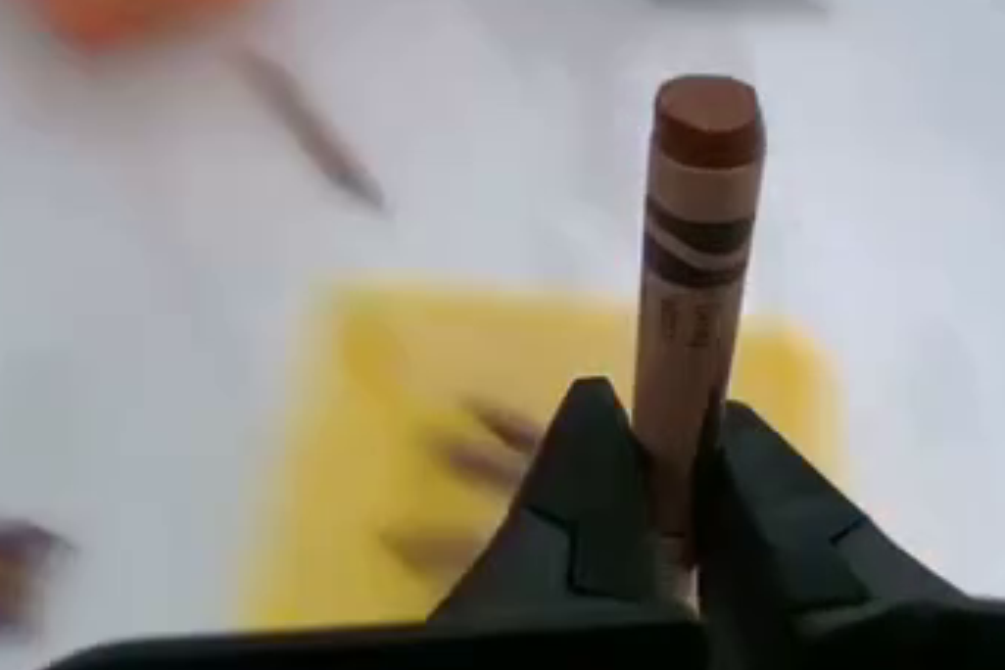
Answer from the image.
Turn this picture through a half turn: is the brown crayon located at (x=706, y=116) then on the left or right of it?
Options: right | left
=> left
Swinging the camera left or right would put the brown crayon located at (x=706, y=116) closer to the centre of view. Which is it?
Options: left | right
=> right
